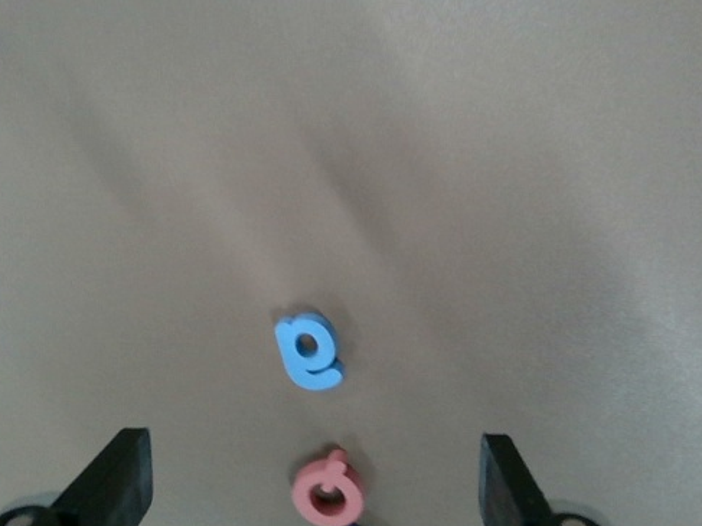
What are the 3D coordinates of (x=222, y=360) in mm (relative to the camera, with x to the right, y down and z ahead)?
(-58, 44, 253)

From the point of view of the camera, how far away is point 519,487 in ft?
0.399

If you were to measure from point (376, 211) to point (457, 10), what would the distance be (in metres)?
0.078

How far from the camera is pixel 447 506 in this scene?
260mm

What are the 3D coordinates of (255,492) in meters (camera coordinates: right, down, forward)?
(-0.046, 0.112, 0.274)

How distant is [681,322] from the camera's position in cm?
21.7

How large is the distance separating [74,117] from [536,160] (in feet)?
0.608

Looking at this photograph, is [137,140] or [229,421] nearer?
[137,140]

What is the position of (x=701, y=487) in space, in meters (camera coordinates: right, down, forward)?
(0.149, 0.096, 0.238)

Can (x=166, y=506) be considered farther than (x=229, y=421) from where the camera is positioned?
Yes

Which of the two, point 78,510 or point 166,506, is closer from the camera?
point 78,510

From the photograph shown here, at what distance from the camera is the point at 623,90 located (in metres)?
0.193

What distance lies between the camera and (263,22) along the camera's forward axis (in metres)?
0.204

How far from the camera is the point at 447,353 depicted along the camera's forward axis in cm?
23.6

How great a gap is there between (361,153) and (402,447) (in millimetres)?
133

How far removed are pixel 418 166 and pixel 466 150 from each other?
0.061 feet

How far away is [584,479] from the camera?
24.5 cm

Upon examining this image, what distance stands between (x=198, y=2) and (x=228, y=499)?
22.7 centimetres

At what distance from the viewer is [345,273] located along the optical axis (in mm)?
231

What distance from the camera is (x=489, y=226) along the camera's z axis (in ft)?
0.710

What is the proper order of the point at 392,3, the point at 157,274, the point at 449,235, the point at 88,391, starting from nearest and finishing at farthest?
the point at 392,3 → the point at 449,235 → the point at 157,274 → the point at 88,391

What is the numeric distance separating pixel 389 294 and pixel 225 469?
0.404 ft

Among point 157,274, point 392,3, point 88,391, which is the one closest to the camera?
point 392,3
